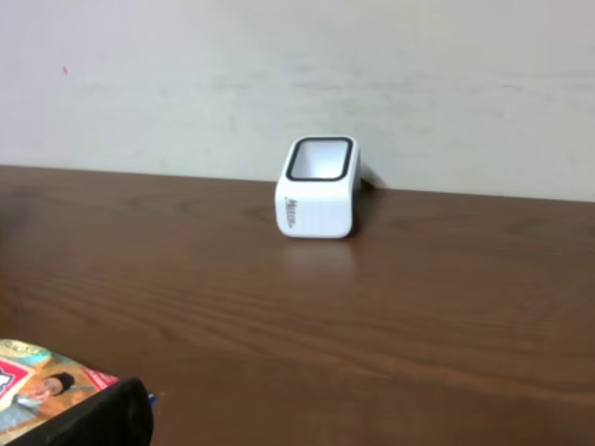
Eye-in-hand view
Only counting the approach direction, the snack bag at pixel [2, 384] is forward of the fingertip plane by 0.156m.
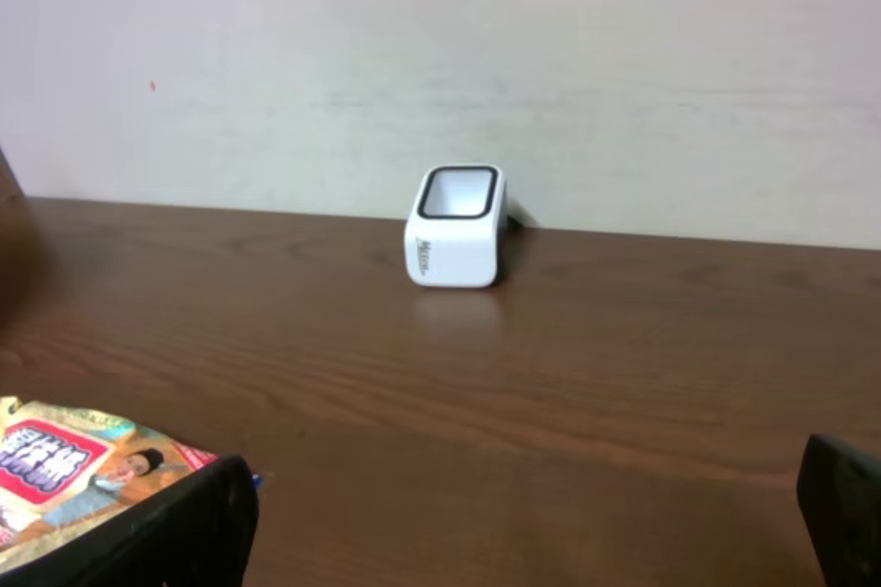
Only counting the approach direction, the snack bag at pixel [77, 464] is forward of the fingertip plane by 0.155m.
